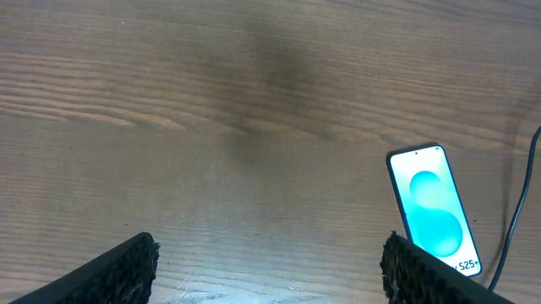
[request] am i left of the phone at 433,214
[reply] Yes.
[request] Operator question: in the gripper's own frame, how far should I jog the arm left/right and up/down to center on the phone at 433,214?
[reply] Right: 190 mm, down: 135 mm.
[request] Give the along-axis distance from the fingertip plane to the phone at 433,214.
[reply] 187 mm.
